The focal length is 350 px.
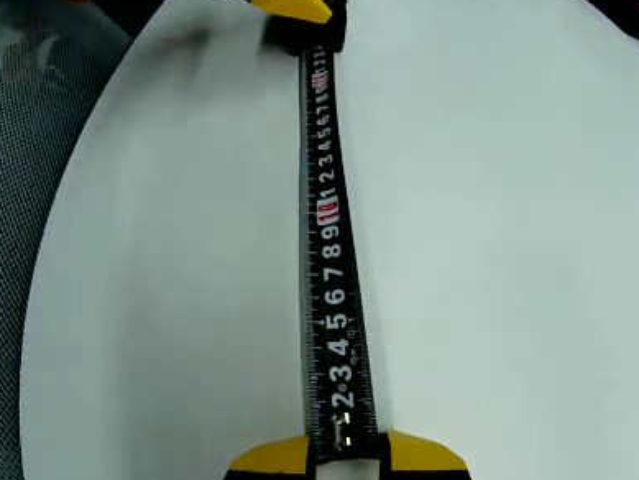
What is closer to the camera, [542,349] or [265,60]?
[542,349]

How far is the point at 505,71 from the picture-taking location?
202 millimetres

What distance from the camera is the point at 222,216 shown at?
168mm

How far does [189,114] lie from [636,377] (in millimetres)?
301

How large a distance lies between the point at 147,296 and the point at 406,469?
13.7 cm

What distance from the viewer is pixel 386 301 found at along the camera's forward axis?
141 millimetres

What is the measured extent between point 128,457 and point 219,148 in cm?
16.8

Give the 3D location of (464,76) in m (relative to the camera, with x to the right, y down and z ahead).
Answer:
(0.093, -0.111, 0.200)

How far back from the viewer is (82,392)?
0.135m

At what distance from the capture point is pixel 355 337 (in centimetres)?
11.6

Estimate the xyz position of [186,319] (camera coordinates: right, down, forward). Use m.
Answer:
(-0.061, 0.035, 0.147)

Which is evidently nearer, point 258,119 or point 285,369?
point 285,369

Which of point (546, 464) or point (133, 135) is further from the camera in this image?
point (133, 135)

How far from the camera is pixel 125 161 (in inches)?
7.77

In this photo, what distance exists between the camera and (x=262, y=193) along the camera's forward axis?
17.2 centimetres

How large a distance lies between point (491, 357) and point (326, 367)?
70 millimetres

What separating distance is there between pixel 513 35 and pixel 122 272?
13.10 inches

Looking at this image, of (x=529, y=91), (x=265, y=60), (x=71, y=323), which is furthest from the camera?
(x=265, y=60)

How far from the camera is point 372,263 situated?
0.488 ft

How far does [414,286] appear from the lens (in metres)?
0.142

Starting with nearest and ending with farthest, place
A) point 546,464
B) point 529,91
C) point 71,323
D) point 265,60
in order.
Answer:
point 546,464 → point 71,323 → point 529,91 → point 265,60

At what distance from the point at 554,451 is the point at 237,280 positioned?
0.529 ft

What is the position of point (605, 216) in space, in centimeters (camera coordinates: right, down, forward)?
(15.9, -1.7, 14.7)
